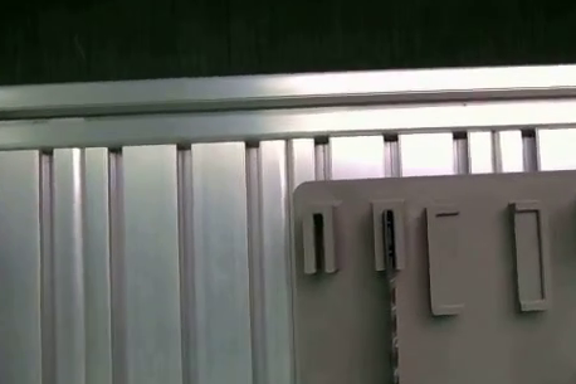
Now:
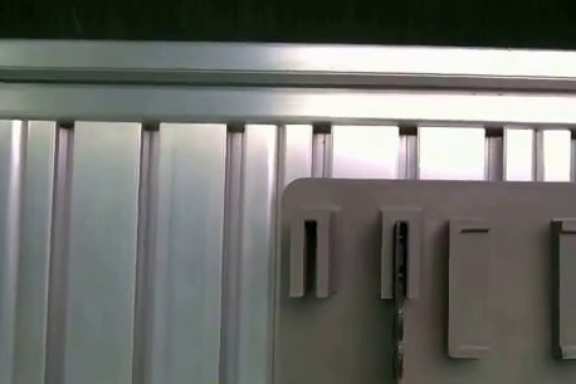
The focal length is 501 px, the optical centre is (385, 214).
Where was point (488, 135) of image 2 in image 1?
[456, 137]
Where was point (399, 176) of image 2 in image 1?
[386, 175]
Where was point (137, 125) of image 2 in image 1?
[173, 146]
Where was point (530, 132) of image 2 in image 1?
[488, 134]
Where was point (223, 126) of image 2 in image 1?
[241, 143]
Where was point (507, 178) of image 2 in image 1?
[472, 171]
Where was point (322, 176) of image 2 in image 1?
[324, 179]
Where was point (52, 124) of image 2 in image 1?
[104, 149]
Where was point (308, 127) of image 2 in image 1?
[310, 140]
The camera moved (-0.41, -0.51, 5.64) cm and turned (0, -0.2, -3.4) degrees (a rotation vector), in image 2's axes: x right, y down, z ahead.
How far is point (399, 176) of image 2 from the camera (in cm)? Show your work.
Same point in image 1: (386, 175)
Lens distortion: small
Corrected for the turn = (386, 175) rotated by (0, 0.2, 3.4) degrees = (390, 175)
Disparity in x = 390 - 399 = -9 px, too small to triangulate
Depth by eye ≈ 22.9 cm
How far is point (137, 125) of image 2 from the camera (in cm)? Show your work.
Same point in image 1: (173, 146)
Lens distortion: small
Corrected for the turn = (173, 146) rotated by (0, 0.2, 3.4) degrees = (179, 134)
Disparity in x = 179 - 137 = 42 px
Pixels from centre = 179 - 385 = -206 px
Depth = (focal length * move right - pixels from centre * move ahead) / disparity = (501 * (-0.41) - (-206) * 5.64) / 42 = (-205.41 - (-1161.84)) / 42 = 956.43 / 42 = 22.8 cm
